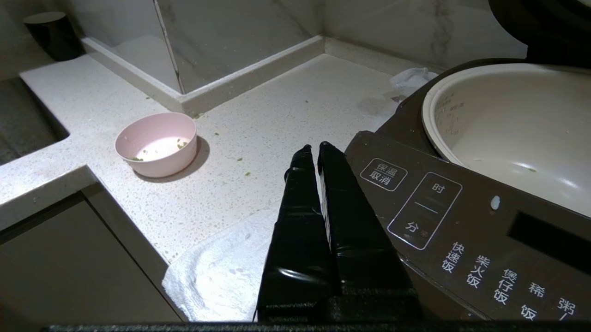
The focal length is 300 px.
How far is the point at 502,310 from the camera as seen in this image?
0.117 meters

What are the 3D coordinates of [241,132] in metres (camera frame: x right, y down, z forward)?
(-0.101, -0.062, 0.544)

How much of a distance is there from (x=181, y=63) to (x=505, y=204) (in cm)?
53.1

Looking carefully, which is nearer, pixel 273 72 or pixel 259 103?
pixel 259 103

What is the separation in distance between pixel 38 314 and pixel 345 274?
2.447 ft

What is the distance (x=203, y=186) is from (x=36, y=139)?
717mm

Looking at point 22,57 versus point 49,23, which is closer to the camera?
point 49,23

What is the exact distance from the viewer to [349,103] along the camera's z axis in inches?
24.08

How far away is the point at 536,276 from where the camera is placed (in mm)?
123

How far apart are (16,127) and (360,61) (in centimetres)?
92.4

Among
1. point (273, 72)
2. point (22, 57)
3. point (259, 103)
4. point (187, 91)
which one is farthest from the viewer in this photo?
point (22, 57)

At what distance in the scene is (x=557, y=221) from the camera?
138 millimetres

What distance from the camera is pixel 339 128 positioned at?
0.547m

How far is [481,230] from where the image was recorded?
14.0 cm

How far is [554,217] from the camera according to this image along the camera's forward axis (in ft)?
0.458

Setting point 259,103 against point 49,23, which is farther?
point 49,23

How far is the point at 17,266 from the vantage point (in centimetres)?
49.4

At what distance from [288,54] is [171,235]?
19.79 inches

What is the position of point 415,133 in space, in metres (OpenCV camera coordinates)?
(0.107, -0.030, 0.265)

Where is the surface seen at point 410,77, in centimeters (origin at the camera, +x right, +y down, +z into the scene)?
(22.4, -17.5, 58.4)

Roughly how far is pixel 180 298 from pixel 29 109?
0.811 meters

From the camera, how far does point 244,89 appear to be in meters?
0.649

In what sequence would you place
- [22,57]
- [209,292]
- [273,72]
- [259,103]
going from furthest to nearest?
1. [22,57]
2. [273,72]
3. [259,103]
4. [209,292]
